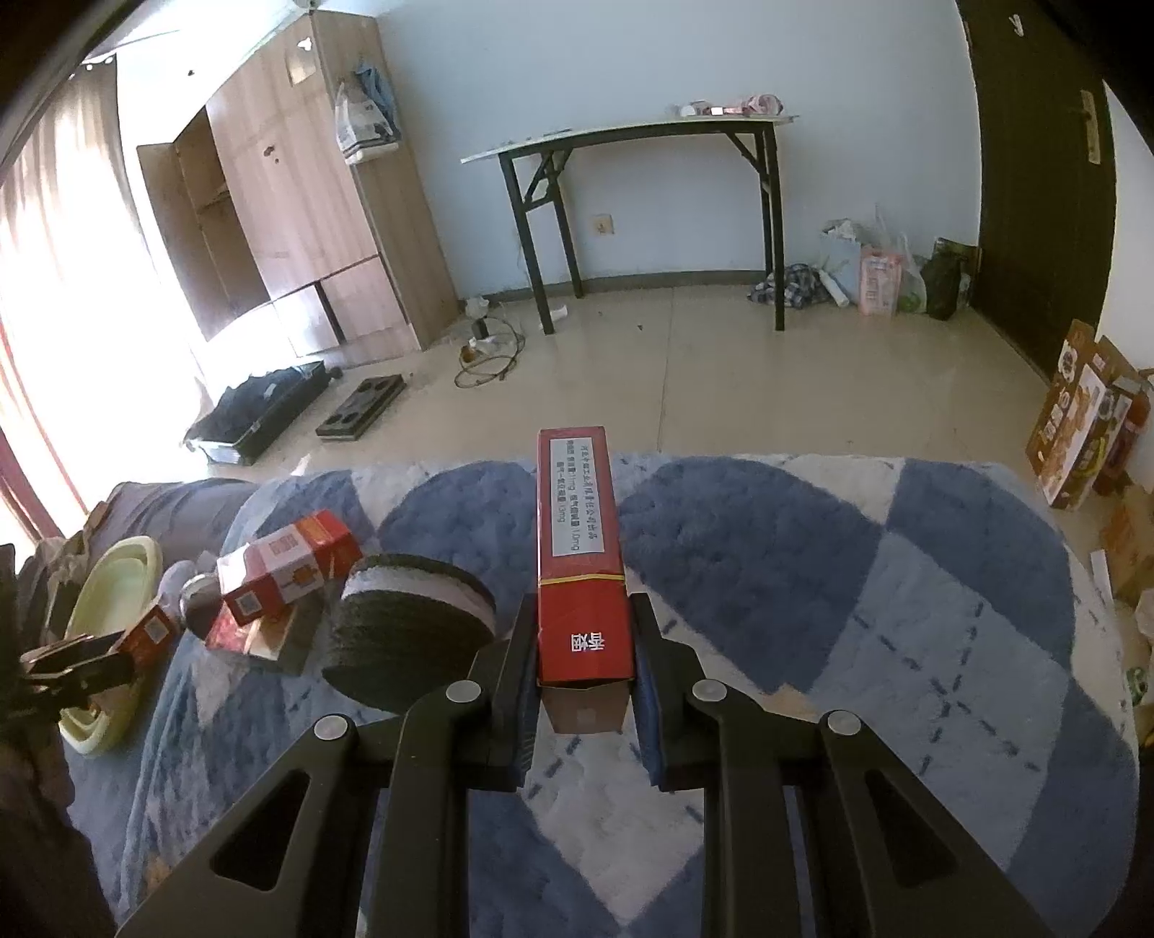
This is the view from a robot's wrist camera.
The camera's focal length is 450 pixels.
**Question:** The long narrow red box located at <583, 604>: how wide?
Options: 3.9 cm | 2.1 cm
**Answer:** 2.1 cm

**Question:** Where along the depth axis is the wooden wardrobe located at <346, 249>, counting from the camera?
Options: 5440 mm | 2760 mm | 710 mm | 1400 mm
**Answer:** 1400 mm

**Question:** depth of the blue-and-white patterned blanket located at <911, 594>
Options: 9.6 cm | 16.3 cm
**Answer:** 16.3 cm

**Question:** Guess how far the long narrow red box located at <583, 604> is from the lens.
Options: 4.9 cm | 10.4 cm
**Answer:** 10.4 cm

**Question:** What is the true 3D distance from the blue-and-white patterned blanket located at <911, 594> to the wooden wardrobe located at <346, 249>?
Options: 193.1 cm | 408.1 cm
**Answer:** 193.1 cm

